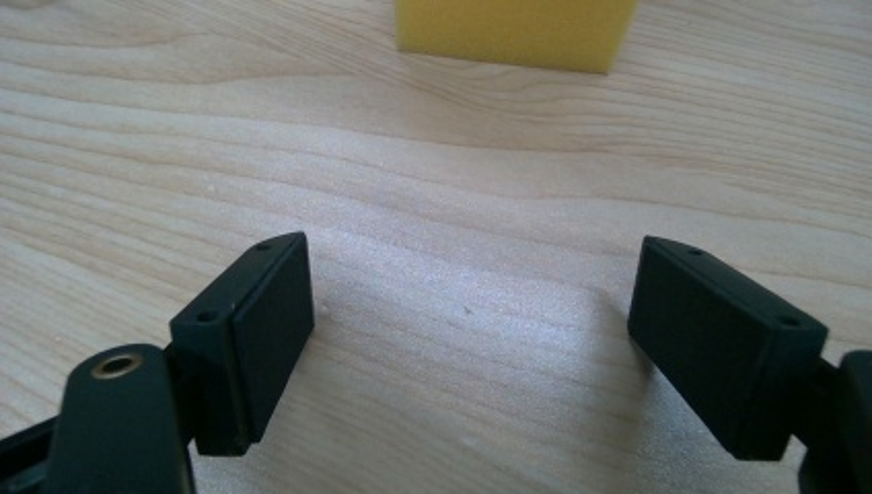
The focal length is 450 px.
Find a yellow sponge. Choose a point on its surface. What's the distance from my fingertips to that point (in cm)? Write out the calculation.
Where the fingertips would meet: at (470, 272), depth ~ 11.2 cm
Yellow sponge: at (539, 33), depth ~ 13.3 cm
Ahead = object depth - fingertip depth = 13.3 - 11.2 = 2.1 cm
Right of the fingertips ~ 2.2 cm
Down from the fingertips ~ -7.0 cm
Distance = sqrt(ahead**2 + right**2 + down**2) = sqrt(2.1**2 + 2.2**2 + (-7.0)**2) = 7.6 cm
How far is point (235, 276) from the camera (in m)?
0.07
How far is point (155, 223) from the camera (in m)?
0.12
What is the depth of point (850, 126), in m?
0.14
